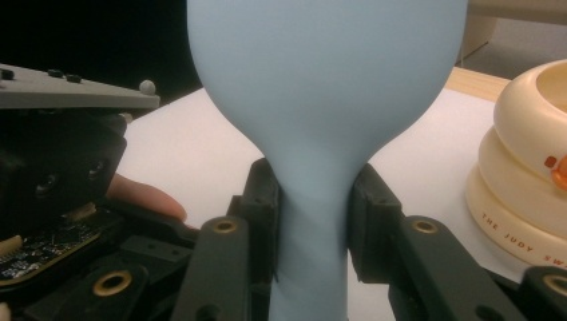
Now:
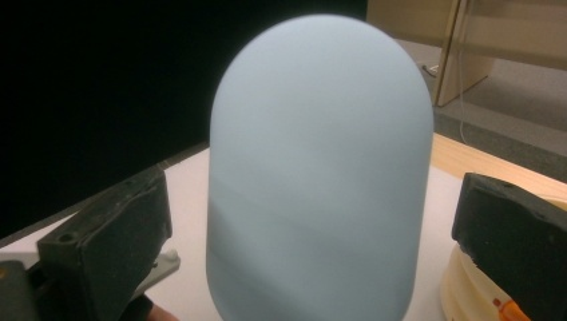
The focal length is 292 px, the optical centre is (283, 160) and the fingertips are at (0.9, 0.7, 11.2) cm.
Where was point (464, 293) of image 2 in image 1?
[500, 174]
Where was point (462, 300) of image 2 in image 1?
[496, 184]
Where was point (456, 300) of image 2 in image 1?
[489, 188]
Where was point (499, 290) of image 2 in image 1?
[555, 144]
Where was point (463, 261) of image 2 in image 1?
[498, 131]
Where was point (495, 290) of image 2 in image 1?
[549, 147]
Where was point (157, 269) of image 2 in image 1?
[129, 92]
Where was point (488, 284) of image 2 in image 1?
[539, 142]
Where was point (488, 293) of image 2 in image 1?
[538, 155]
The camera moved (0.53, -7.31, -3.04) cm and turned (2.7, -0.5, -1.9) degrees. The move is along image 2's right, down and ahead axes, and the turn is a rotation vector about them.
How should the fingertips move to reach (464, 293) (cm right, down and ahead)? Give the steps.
In image 1: (500, 174)
Lens distortion: small
Corrected for the turn = (500, 174) rotated by (-2.7, 0.5, 1.9) degrees = (504, 195)
Disparity in y = 195 - 293 = -98 px
Pixels from centre = 195 - 160 = 35 px
Depth = (focal length * move down - pixels from centre * move ahead) / disparity = (292 * (-7.31) - 35 * (-3.04)) / (-98) = (-2134.52 - (-106.4)) / (-98) = -2028.12 / (-98) = 20.7 cm
Right of the camera: about 13.1 cm
Down from the camera: about 9.5 cm
From the fingertips = (right, down, depth) - fingertips = (13.1, 9.5, 20.7) - (0.9, 0.7, 11.2) = (12.2, 8.8, 9.5) cm
Between the fingers? no
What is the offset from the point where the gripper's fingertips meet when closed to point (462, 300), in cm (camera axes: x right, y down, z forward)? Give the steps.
In image 1: (496, 184)
Lens distortion: small
Corrected for the turn = (496, 184) rotated by (-2.7, 0.5, 1.9) degrees = (500, 205)
Disparity in y = 205 - 300 = -95 px
Pixels from centre = 205 - 160 = 45 px
Depth = (focal length * move down - pixels from centre * move ahead) / disparity = (292 * (-7.31) - 45 * (-3.04)) / (-95) = (-2134.52 - (-136.8)) / (-95) = -1997.72 / (-95) = 21.0 cm
Right of the camera: about 13.1 cm
Down from the camera: about 10.1 cm
From the fingertips = (right, down, depth) - fingertips = (13.1, 10.1, 21.0) - (0.9, 0.7, 11.2) = (12.2, 9.4, 9.8) cm
Between the fingers? no
